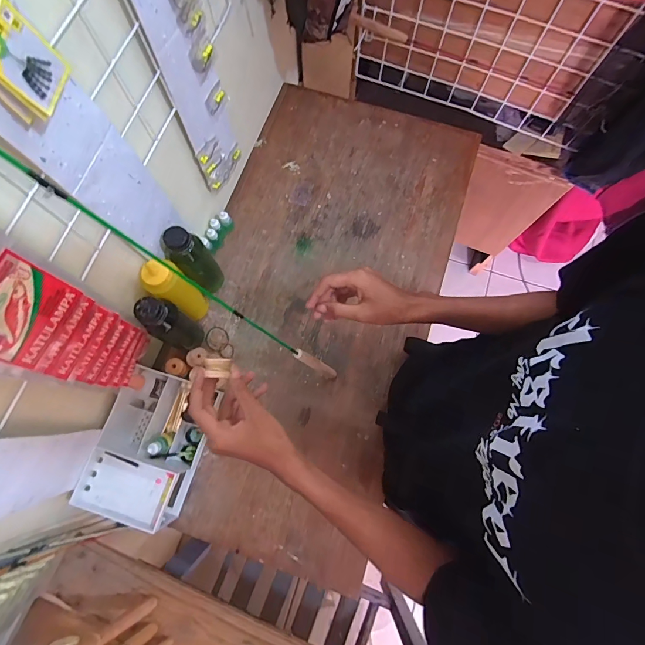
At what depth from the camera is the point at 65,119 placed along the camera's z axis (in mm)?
362

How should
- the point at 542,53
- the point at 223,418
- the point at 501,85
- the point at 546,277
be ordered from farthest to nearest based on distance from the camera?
the point at 546,277
the point at 501,85
the point at 542,53
the point at 223,418

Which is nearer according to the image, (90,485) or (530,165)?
(90,485)

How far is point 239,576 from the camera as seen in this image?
1.002m

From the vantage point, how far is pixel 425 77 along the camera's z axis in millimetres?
850

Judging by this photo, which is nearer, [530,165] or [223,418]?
[223,418]

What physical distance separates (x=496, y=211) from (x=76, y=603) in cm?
132.2

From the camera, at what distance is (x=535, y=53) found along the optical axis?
720mm

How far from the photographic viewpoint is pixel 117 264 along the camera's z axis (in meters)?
0.553

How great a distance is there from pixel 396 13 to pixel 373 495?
0.935 meters

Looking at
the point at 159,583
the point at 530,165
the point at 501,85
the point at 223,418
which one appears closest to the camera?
the point at 223,418

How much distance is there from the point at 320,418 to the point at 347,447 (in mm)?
73

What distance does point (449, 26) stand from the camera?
73.7cm

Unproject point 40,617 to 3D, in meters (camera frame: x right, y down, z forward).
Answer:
(-0.415, 0.434, 0.543)

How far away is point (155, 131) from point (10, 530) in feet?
1.924

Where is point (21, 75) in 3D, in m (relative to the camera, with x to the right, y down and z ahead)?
(-0.233, -0.191, 0.285)

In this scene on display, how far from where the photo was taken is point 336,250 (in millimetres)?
789

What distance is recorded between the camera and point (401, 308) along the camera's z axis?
47.1 cm

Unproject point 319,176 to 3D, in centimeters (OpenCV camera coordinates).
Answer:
(-0.6, -32.4, 81.9)

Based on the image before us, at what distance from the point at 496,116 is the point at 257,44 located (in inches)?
22.88

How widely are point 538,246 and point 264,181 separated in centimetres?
123.4

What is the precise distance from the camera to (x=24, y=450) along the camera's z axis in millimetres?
424
